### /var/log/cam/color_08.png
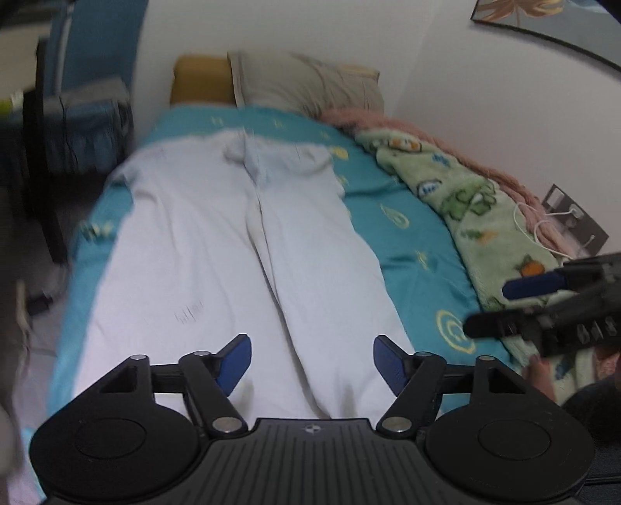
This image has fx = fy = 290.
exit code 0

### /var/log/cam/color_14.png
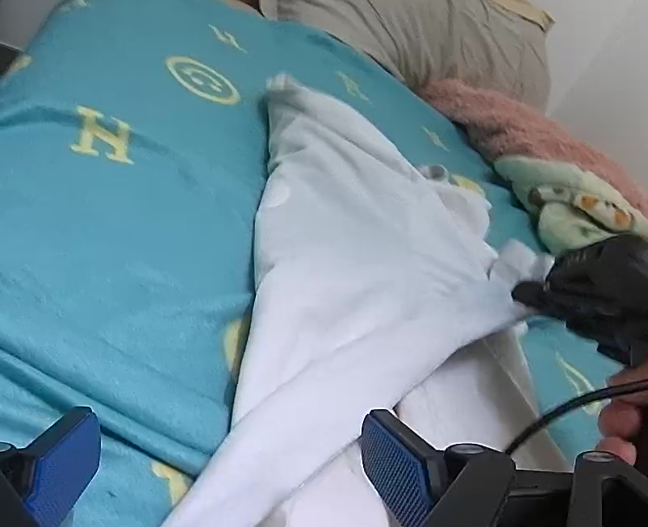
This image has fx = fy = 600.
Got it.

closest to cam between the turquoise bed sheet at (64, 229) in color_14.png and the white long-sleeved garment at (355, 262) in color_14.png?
The turquoise bed sheet.
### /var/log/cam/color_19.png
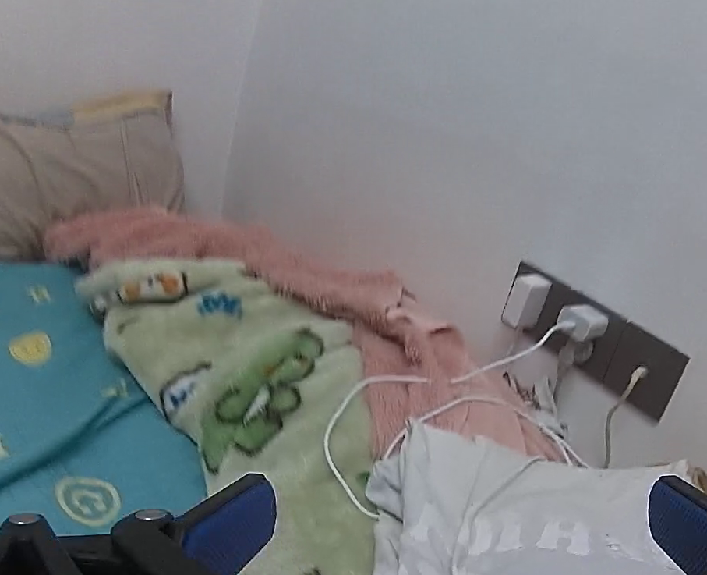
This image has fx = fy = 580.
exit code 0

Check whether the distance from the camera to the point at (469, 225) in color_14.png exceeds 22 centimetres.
Yes.
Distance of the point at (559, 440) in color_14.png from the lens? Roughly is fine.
42 centimetres.
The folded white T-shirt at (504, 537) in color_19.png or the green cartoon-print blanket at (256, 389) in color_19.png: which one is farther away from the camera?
The green cartoon-print blanket.
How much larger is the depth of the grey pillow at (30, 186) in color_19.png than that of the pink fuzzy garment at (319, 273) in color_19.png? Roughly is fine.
19 centimetres.
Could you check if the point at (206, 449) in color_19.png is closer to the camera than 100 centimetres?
Yes.
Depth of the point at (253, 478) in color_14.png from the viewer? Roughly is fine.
23 centimetres.
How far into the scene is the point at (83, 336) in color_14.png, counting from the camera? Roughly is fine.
24 centimetres.
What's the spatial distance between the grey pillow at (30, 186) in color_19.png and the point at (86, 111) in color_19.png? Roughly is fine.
23 centimetres.
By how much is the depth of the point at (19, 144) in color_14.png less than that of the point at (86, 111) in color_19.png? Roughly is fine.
80 centimetres.
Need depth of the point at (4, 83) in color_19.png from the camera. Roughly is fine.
106 centimetres.
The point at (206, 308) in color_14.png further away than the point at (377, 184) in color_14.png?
No.
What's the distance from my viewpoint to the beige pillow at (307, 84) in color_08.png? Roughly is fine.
95 centimetres.
